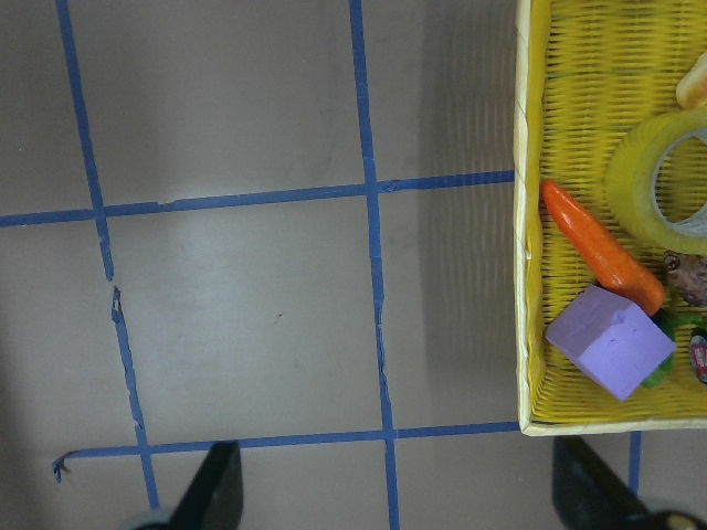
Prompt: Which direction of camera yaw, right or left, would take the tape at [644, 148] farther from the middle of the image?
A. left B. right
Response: A

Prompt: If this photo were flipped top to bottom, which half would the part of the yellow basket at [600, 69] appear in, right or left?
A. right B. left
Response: A

